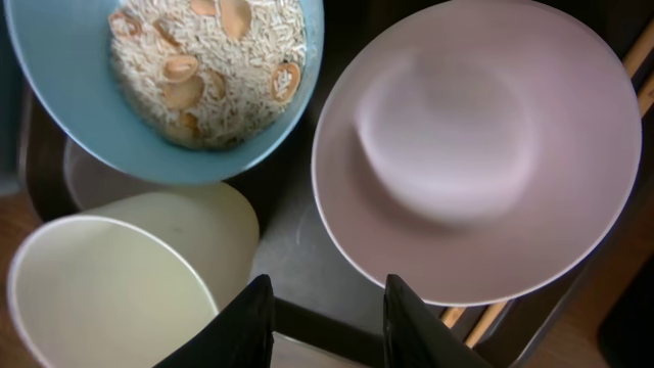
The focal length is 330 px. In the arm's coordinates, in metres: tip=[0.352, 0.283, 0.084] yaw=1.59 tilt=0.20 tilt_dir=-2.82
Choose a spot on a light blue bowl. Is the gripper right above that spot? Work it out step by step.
Light blue bowl: at (59, 32)
Spot straight below the gripper: (330, 239)
Gap right in the image ≈ -0.117 m
Gap up in the image ≈ 0.085 m
Image right, in the arm's axes = (cos(yaw), sin(yaw)) = (cos(1.59), sin(1.59)) = (-0.019, 1.000)
Image up, in the arm's axes = (-sin(yaw), cos(yaw)) = (-1.000, -0.019)
Move = gap right × image right + gap up × image up = -0.117 × (-0.019, 1.000) + 0.085 × (-1.000, -0.019) = (-0.083, -0.119) m
Target = tip + move = (0.352, 0.283) + (-0.083, -0.119) = (0.269, 0.164) m
Distance to move = √((-0.083)² + (-0.119)²) = 0.145 m
Lined up (within 0.02 m)? 0.145 ≥ 0.02, so no
